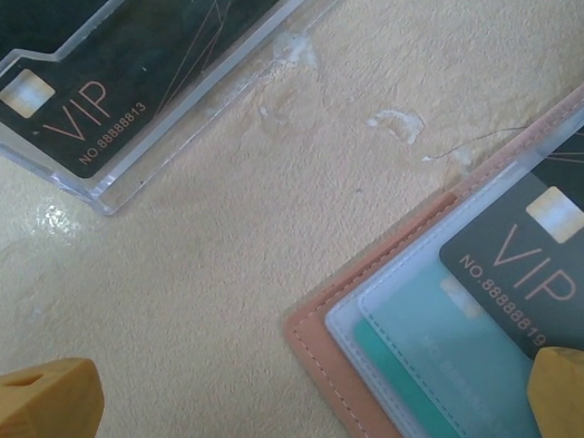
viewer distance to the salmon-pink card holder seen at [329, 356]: 115 millimetres
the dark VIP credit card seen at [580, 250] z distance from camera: 94 millimetres
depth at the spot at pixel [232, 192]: 131 millimetres
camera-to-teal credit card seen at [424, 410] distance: 98 millimetres
